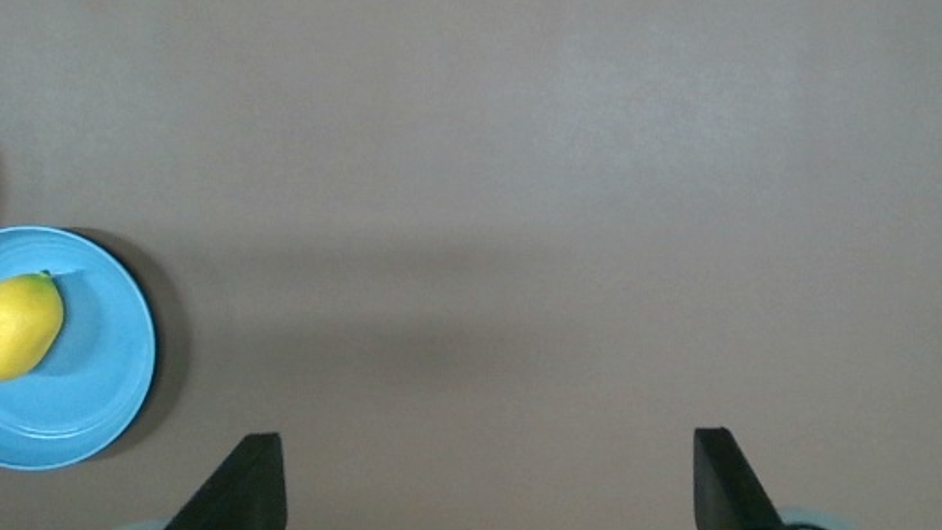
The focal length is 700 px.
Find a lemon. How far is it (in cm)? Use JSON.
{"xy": [11, 325], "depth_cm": 52.5}
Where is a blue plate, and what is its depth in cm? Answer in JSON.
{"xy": [51, 417], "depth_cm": 56.9}
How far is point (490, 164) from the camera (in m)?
0.575
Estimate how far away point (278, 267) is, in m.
0.576
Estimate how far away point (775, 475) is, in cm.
58.0
